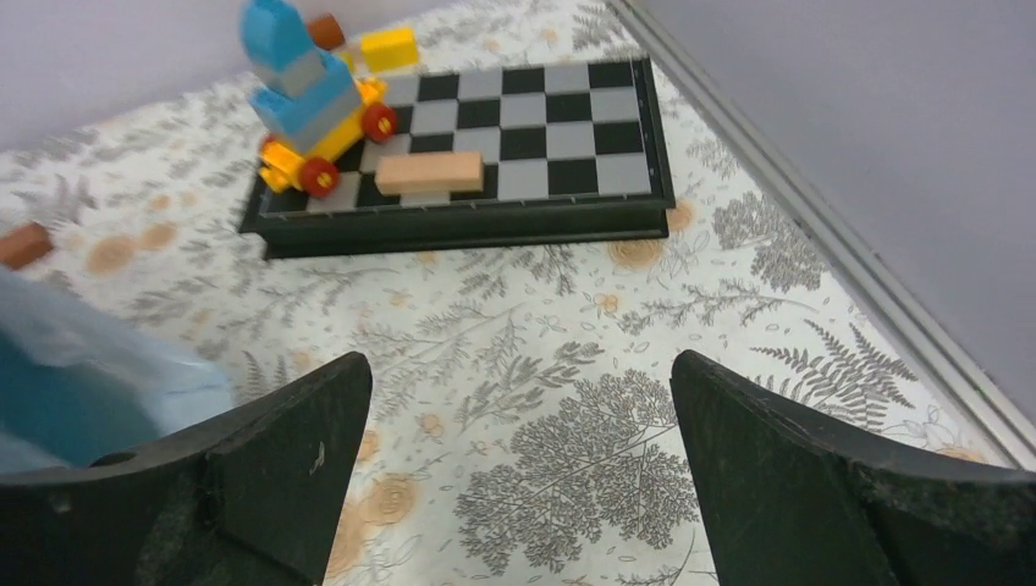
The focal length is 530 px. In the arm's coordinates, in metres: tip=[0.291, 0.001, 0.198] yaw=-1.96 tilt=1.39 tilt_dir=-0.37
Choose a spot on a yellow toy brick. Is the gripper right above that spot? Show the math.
Yellow toy brick: pixel (390, 45)
Going straight down, the gripper lands at: (555, 488)
Gap right in the image ~ -0.143 m
Gap up in the image ~ 0.395 m
Image right, in the arm's axes = (cos(yaw), sin(yaw)) = (cos(-1.96), sin(-1.96)) = (-0.379, -0.925)
Image up, in the arm's axes = (-sin(yaw), cos(yaw)) = (0.925, -0.379)
Move = gap right * image right + gap up * image up = -0.143 * (-0.379, -0.925) + 0.395 * (0.925, -0.379) = (0.420, -0.017) m
Target = tip + move = (0.291, 0.001) + (0.420, -0.017) = (0.711, -0.016) m
Distance to move = sqrt(0.420**2 + (-0.017)**2) = 0.420 m
Lined up (within 0.02 m)? 0.420 >= 0.02, so no
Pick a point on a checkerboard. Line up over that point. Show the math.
Checkerboard: pixel (555, 121)
Going straight down, the gripper lands at: (555, 488)
Gap right in the image ~ 0.010 m
Gap up in the image ~ 0.262 m
Image right, in the arm's axes = (cos(yaw), sin(yaw)) = (cos(-1.96), sin(-1.96)) = (-0.379, -0.925)
Image up, in the arm's axes = (-sin(yaw), cos(yaw)) = (0.925, -0.379)
Move = gap right * image right + gap up * image up = 0.010 * (-0.379, -0.925) + 0.262 * (0.925, -0.379) = (0.239, -0.109) m
Target = tip + move = (0.291, 0.001) + (0.239, -0.109) = (0.530, -0.108) m
Distance to move = sqrt(0.239**2 + (-0.109)**2) = 0.263 m
Lined up before moving (within 0.02 m)? 0.263 >= 0.02, so no
